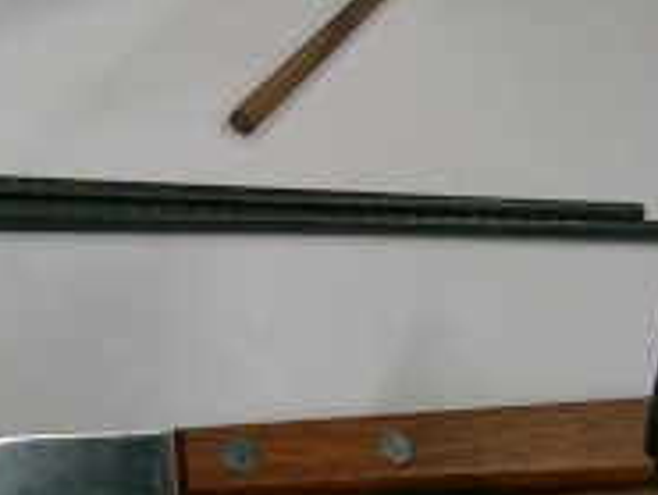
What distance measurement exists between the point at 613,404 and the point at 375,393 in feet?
0.139

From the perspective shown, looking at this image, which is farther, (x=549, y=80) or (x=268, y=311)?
(x=549, y=80)

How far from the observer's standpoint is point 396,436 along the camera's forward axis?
0.134 m

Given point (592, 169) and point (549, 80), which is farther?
point (549, 80)

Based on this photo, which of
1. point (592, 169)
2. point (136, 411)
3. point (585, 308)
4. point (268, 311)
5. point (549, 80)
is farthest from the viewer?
point (549, 80)

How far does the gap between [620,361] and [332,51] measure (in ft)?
0.352

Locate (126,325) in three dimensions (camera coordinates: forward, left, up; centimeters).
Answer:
(14.6, 3.9, -1.5)

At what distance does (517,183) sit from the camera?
0.199m

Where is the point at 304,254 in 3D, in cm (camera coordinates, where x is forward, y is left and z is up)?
(16.8, 0.6, -0.2)

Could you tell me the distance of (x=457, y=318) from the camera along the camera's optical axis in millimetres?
167

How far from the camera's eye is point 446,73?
8.75 inches

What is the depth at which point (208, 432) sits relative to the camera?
126 mm

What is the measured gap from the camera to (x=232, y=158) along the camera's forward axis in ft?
0.594

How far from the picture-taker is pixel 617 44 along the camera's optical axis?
0.824ft

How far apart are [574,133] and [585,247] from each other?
0.042 metres

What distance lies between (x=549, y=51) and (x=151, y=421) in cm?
16.8

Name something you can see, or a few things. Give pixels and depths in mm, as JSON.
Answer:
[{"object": "knife", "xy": [375, 450], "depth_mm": 131}]

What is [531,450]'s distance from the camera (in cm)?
13.8
